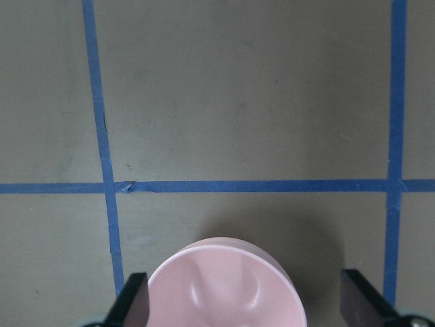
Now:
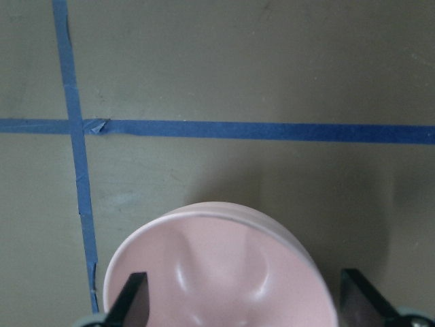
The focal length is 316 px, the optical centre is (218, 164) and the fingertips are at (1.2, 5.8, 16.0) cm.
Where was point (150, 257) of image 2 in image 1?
[171, 282]
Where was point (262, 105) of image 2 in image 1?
[243, 169]
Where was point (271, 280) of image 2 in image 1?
[261, 294]
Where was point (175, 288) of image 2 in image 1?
[190, 304]
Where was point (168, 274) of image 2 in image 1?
[185, 294]
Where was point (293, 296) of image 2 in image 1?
[276, 304]
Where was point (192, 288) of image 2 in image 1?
[202, 304]
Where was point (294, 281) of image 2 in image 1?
[276, 293]
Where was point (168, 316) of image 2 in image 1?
[185, 326]
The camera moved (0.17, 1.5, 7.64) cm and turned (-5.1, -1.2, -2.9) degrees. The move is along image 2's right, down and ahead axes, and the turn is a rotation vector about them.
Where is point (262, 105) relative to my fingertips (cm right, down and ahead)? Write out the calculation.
Match in image 1: (243, 169)
Lens distortion: small
With the camera's turn undone = (243, 169) rotated by (5.1, 1.2, 2.9) degrees = (250, 142)
Shift in y = 142 - 105 = 37 px
Pixels from centre = 142 - 164 = -22 px
Depth = (focal length * move down - pixels from centre * move ahead) / shift = (316 * 1.5 - (-22) * 7.64) / 37 = (474 - (-168.08)) / 37 = 642.08 / 37 = 17.4 cm
Right of the camera = (x - centre x) * depth / focal length = (262 - 218) * 17.4 / 316 = 2.4 cm
Down from the camera = (y - centre y) * depth / focal length = (105 - 164) * 17.4 / 316 = -3.2 cm
From the fingertips = (right, down, depth) - fingertips = (2.4, -3.2, 17.4) - (1.2, 5.8, 16.0) = (1.2, -9.0, 1.4) cm
If I closed now, would that point be between the fingertips? no
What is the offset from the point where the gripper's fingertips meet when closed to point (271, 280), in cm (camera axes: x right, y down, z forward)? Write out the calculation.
Match in image 1: (261, 294)
Lens distortion: small
With the camera's turn undone = (261, 294) rotated by (5.1, 1.2, 2.9) degrees = (261, 265)
Shift in y = 265 - 280 = -15 px
Pixels from centre = 265 - 164 = 101 px
Depth = (focal length * move down - pixels from centre * move ahead) / shift = (316 * 1.5 - 101 * 7.64) / (-15) = (474 - 771.64) / (-15) = -297.64 / (-15) = 19.8 cm
Right of the camera = (x - centre x) * depth / focal length = (271 - 218) * 19.8 / 316 = 3.3 cm
Down from the camera = (y - centre y) * depth / focal length = (280 - 164) * 19.8 / 316 = 7.3 cm
From the fingertips = (right, down, depth) - fingertips = (3.3, 7.3, 19.8) - (1.2, 5.8, 16.0) = (2.1, 1.5, 3.8) cm
If I closed now, would that point be between the fingertips? no
